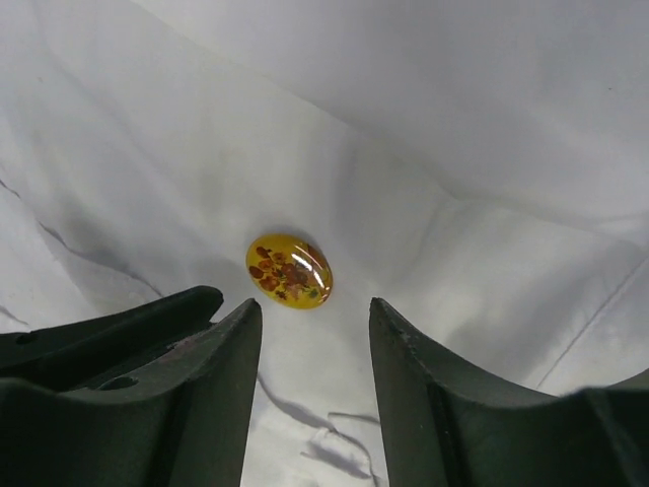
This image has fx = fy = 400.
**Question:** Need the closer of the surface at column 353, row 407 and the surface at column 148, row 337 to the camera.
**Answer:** That would be the surface at column 148, row 337.

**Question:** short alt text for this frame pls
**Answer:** Glossy patterned yellow oval on white cloth near black gripper

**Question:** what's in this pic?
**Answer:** A shiny yellow oval piece with a reddish-brown pattern lies on creased white fabric, with black gripper fingers at the bottom of the view.

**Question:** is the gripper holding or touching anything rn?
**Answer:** Nothing that I can see

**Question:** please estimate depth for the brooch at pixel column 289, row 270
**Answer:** The depth is 18.3 cm.

